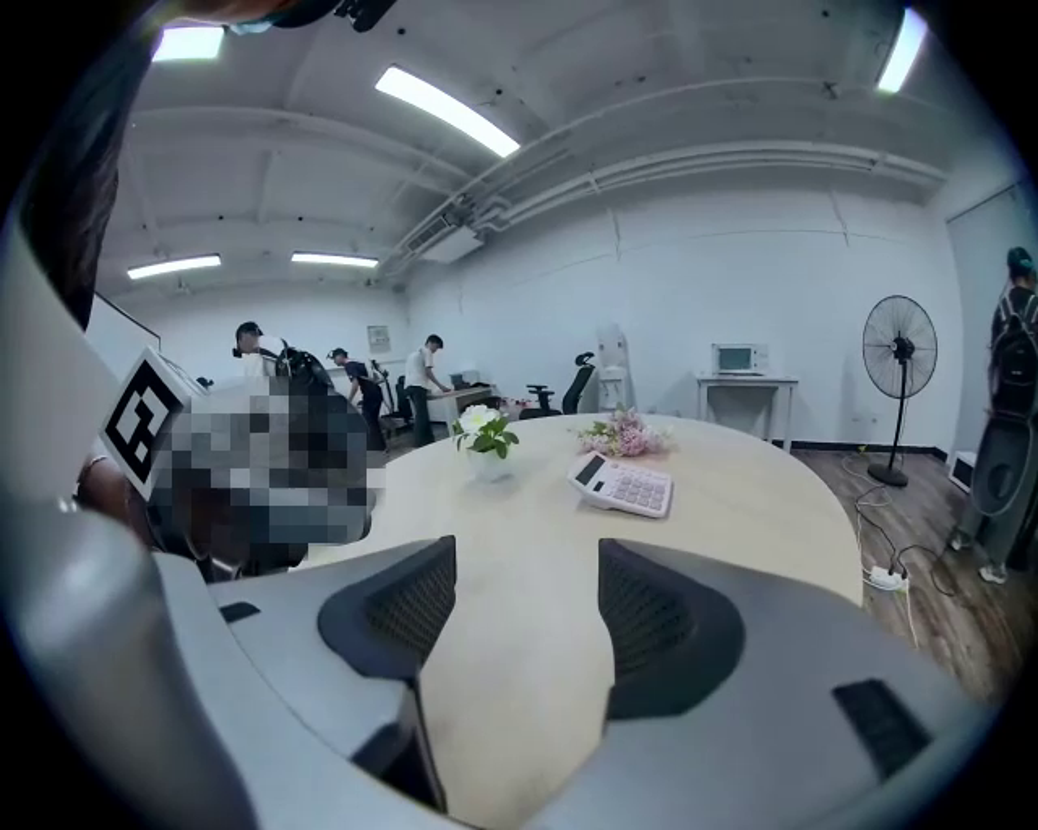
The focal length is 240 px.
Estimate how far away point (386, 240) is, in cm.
344.3
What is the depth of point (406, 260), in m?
3.779
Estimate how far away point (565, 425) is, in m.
0.878
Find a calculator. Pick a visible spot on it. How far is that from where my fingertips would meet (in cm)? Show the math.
Where the fingertips would meet: at (509, 532), depth ≈ 10.7 cm
Calculator: at (623, 483), depth ≈ 37.3 cm
Forward = object depth - fingertip depth = 37.3 - 10.7 = 26.6 cm
Right of the fingertips ≈ 16.7 cm
Down from the fingertips ≈ 5.4 cm
Total distance = √(forward² + right² + down²) = √(26.6² + 16.7² + 5.4²) = 31.9 cm
